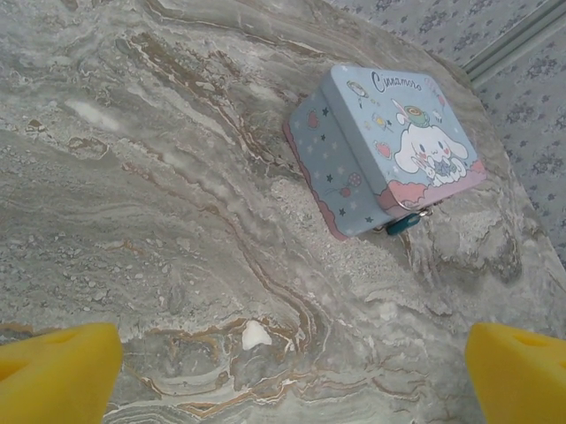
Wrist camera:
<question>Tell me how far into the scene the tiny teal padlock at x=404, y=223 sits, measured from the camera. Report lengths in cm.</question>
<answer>33.3</answer>
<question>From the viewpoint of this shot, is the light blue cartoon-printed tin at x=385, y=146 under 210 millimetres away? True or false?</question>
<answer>False.</answer>
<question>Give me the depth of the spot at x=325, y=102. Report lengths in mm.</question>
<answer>276</answer>
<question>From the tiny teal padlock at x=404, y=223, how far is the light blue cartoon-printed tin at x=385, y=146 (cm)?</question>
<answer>9.9</answer>
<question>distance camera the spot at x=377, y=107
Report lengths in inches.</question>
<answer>11.0</answer>
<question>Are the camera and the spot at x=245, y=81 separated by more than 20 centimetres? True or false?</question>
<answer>True.</answer>
